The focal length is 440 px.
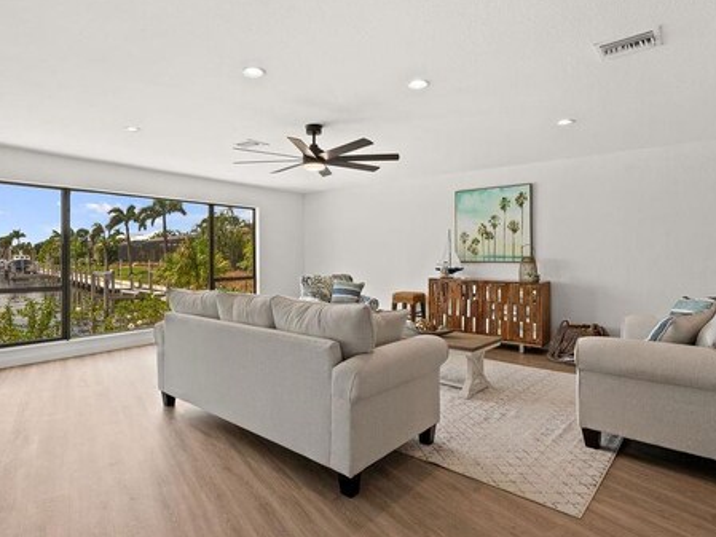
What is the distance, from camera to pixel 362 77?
2931mm

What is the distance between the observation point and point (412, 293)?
21.9 ft

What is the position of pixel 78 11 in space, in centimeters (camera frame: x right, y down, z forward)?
(-139, -128, 200)

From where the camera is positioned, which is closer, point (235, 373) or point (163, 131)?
point (235, 373)

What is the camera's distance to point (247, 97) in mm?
3204

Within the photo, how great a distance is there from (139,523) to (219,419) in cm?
131

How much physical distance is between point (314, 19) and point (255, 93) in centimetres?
107

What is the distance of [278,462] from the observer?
265 cm

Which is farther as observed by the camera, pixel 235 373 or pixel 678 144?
pixel 678 144

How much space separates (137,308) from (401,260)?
13.2ft

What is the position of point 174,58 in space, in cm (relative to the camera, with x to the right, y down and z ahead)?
(-113, -129, 253)

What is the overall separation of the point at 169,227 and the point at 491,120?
4675mm

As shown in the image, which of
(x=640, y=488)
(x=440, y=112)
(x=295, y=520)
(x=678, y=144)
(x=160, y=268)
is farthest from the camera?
(x=160, y=268)

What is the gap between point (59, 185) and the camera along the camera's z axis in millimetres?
4877

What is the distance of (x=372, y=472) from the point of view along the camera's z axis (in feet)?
8.42

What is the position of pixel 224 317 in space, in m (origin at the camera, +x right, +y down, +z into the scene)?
(-0.98, 0.35, 3.07)

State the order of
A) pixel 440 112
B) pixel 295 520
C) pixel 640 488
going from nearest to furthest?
pixel 295 520 → pixel 640 488 → pixel 440 112

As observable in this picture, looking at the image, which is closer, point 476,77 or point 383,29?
point 383,29

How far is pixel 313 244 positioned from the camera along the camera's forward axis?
813 centimetres

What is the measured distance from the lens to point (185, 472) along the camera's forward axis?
8.08ft

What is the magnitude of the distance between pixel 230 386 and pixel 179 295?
3.32 feet

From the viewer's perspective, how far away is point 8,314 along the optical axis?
15.3ft

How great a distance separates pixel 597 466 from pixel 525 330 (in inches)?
116
